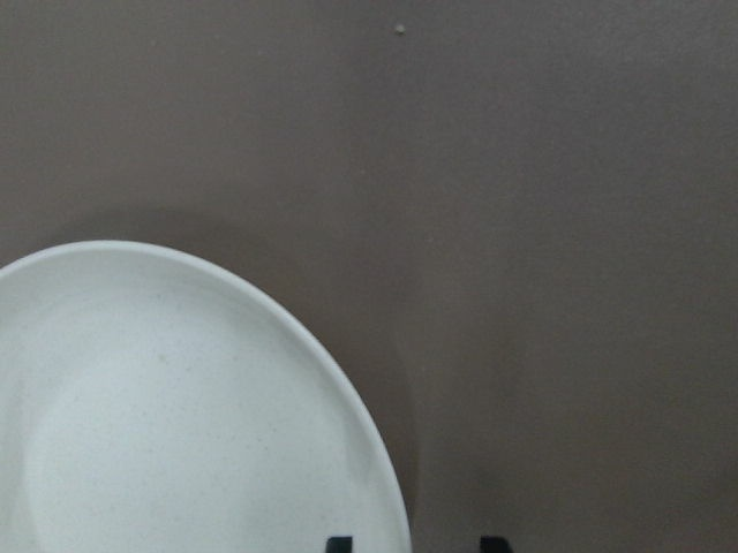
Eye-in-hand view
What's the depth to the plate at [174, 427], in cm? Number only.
19.2

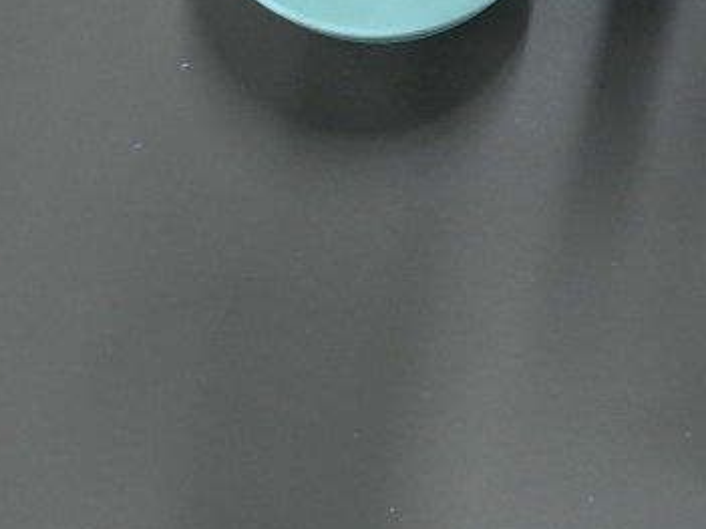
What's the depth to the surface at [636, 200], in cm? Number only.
35.0

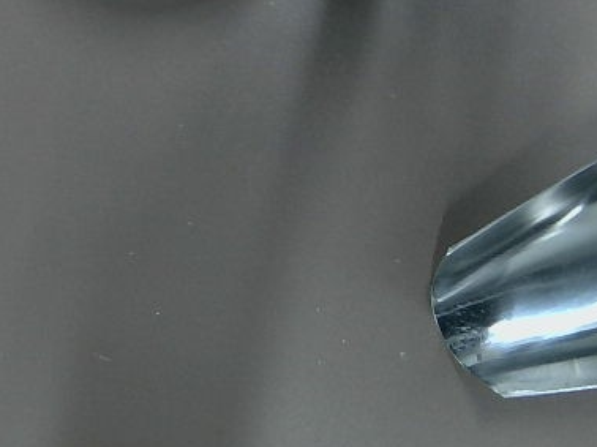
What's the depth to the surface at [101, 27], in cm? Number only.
34.6

